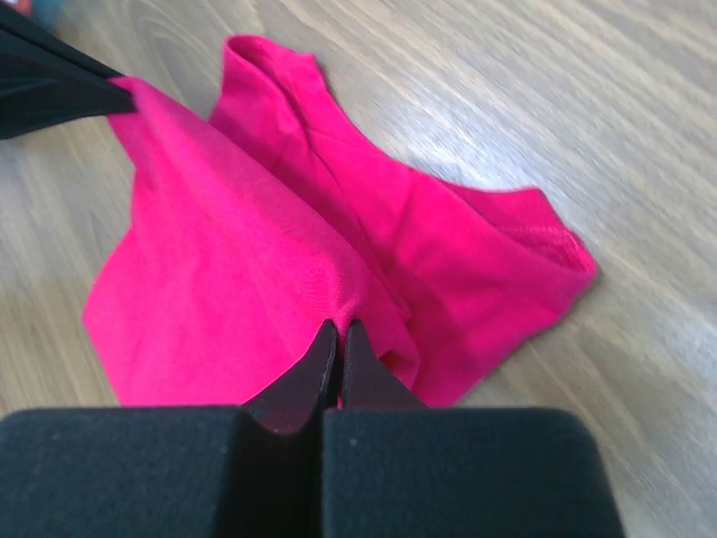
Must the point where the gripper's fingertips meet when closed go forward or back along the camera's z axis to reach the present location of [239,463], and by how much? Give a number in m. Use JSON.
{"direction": "back", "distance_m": 0.111}

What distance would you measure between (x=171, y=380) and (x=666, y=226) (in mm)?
255

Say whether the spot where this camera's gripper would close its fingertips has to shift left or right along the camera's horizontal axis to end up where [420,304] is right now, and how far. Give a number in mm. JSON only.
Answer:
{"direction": "right", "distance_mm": 32}

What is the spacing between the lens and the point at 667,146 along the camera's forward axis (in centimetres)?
16.5

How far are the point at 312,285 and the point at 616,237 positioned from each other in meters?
0.121

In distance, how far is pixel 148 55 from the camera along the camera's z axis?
333mm

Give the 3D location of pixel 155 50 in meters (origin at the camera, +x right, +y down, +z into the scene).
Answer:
(-0.154, -0.166, 0.329)

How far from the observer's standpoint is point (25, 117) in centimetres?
22.5

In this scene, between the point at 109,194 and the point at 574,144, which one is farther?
the point at 109,194

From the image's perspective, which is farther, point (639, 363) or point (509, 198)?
point (509, 198)

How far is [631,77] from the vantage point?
172 mm

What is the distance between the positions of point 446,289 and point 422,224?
3.2cm

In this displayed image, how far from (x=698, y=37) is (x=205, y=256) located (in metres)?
0.249

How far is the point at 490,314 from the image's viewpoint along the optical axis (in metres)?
0.188

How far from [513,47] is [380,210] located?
94 millimetres

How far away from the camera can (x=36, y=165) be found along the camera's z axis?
41.6cm

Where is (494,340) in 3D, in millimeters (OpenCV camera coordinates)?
(56, 28, 186)

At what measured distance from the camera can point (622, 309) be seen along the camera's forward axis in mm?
169

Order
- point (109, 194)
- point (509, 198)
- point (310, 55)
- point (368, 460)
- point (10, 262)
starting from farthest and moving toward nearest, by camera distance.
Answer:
point (10, 262) > point (109, 194) > point (310, 55) > point (509, 198) > point (368, 460)

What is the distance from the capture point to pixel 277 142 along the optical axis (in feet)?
0.820

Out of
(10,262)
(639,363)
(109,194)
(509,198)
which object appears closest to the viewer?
(639,363)

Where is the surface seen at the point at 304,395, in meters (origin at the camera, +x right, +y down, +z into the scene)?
(-0.011, 0.024, 0.085)

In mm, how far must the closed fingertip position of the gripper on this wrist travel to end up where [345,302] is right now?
16

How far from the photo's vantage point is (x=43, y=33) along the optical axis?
20.8 cm

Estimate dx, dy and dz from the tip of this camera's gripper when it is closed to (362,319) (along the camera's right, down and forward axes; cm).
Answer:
(0.6, -0.2, 1.0)

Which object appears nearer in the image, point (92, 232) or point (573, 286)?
point (573, 286)

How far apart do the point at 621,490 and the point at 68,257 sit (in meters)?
0.420
